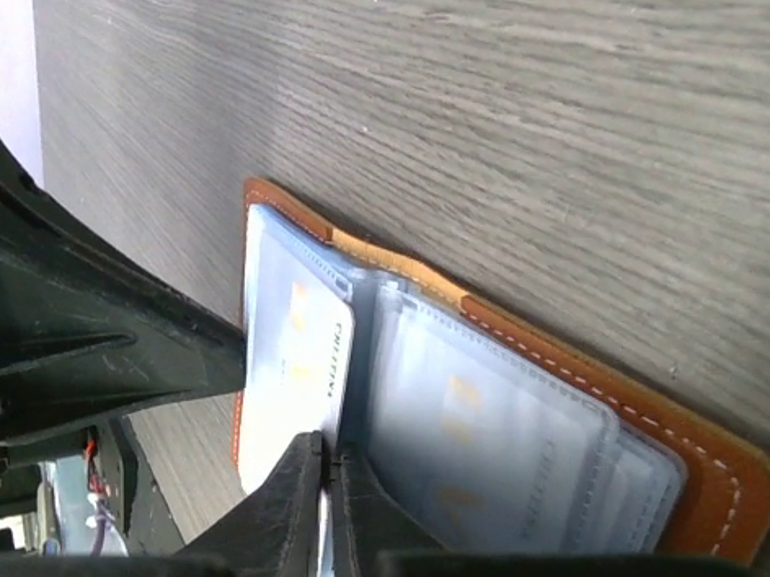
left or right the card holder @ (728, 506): right
